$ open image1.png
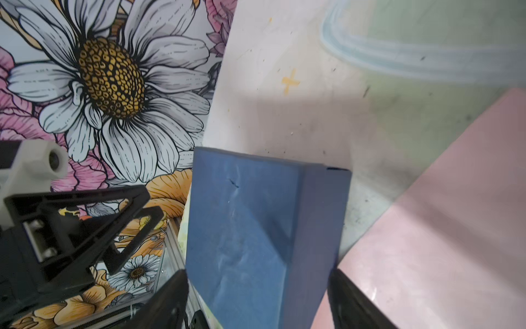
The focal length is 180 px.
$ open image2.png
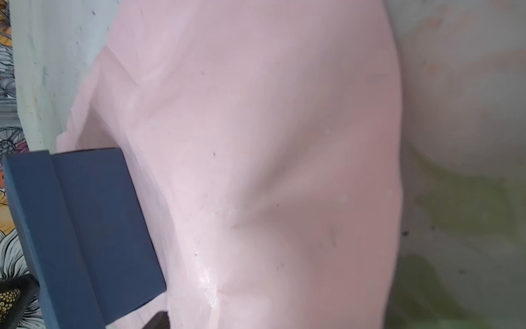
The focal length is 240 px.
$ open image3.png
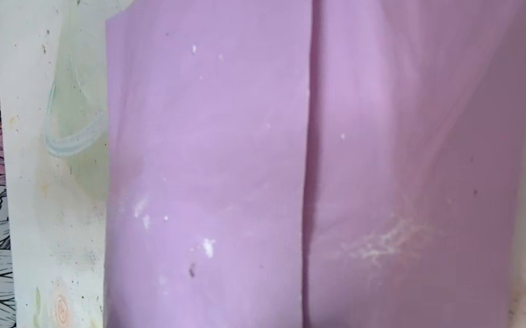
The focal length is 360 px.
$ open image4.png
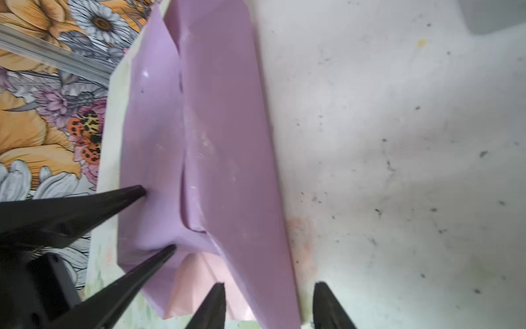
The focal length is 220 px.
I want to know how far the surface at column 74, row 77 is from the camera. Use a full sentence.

The distance between the lens and the surface at column 74, row 77 is 68.0 cm.

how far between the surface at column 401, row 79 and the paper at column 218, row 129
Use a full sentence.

The distance from the surface at column 401, row 79 to the paper at column 218, row 129 is 11.7 cm.

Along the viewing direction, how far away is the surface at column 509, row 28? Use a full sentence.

The distance from the camera to the surface at column 509, row 28 is 10.1 cm.

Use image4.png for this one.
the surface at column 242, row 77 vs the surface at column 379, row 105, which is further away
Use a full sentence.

Between the surface at column 379, row 105 and the surface at column 242, row 77, the one that lies farther from the camera is the surface at column 242, row 77.

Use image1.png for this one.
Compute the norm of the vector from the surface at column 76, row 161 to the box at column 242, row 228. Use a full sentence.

distance from the surface at column 76, row 161 to the box at column 242, row 228 is roughly 33.8 cm

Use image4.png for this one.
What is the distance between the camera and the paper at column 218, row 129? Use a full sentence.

From the lens, the paper at column 218, row 129 is about 15.0 cm away.

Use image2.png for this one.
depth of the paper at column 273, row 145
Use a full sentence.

The paper at column 273, row 145 lies at roughly 9.9 cm from the camera.

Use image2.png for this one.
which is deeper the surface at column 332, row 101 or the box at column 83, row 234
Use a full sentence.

Ranking the surface at column 332, row 101 and the box at column 83, row 234 by depth, the farther comes out as the box at column 83, row 234.

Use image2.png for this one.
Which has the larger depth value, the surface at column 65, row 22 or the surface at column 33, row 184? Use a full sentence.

Looking at the surface at column 65, row 22 and the surface at column 33, row 184, the one further back is the surface at column 65, row 22.

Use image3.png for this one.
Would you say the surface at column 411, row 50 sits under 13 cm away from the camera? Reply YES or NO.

YES.

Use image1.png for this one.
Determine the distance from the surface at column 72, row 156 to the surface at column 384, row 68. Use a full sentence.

The 3D distance between the surface at column 72, row 156 and the surface at column 384, row 68 comes to 42.1 cm.

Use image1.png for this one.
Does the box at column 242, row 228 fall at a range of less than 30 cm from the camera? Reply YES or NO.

YES.

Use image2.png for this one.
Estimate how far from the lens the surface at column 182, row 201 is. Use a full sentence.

The depth at the surface at column 182, row 201 is 15.7 cm.

